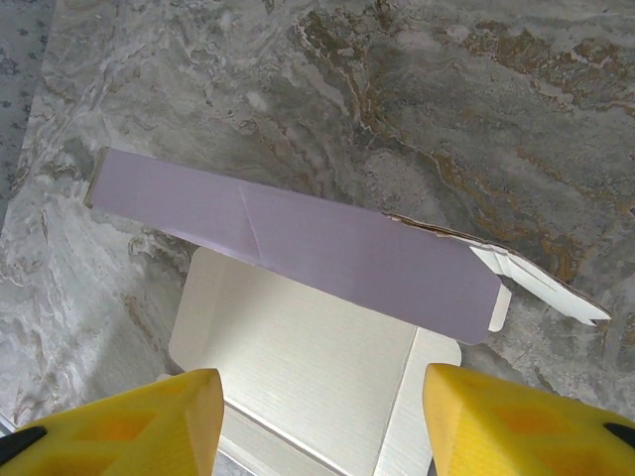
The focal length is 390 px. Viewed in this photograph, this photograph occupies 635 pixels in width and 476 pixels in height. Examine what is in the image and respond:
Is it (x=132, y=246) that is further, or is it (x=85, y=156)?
(x=85, y=156)

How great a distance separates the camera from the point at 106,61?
1.657 ft

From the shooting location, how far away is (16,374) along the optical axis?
20.53 inches

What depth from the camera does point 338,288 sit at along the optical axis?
16.1 centimetres

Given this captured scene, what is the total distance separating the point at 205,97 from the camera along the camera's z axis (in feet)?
1.348

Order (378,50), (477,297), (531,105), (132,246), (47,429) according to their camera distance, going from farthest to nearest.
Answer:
1. (132,246)
2. (378,50)
3. (531,105)
4. (477,297)
5. (47,429)

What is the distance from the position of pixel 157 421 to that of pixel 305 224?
0.368 ft

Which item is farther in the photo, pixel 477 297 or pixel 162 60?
pixel 162 60

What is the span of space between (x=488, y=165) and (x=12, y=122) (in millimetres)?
708

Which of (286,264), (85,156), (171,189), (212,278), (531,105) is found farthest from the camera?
(85,156)

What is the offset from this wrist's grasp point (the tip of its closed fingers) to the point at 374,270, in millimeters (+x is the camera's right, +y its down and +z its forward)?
(21, -23, 63)

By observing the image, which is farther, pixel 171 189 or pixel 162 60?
pixel 162 60

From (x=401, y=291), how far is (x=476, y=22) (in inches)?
9.52

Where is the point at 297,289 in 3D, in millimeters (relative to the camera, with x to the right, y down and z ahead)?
(-19, 43, 332)

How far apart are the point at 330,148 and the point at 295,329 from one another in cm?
15.8

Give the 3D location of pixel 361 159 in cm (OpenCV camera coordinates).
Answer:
(3.5, -6.5, 31.8)

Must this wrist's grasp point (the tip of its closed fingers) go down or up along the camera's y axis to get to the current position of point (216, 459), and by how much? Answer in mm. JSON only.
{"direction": "down", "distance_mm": 167}

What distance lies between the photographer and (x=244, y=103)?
38.4 cm

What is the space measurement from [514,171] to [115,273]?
1.385ft

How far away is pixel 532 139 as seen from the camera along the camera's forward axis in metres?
0.260

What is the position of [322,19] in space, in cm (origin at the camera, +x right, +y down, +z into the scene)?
(0.4, -20.0, 35.2)

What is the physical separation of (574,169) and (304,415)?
0.268 m

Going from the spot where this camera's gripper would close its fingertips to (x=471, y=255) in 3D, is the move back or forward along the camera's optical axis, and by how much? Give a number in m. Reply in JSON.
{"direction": "forward", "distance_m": 0.054}

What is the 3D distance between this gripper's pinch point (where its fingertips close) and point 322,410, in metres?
0.239

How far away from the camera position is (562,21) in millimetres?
260

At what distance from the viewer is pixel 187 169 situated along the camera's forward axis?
0.210 meters

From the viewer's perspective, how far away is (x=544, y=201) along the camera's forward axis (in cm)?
25.3
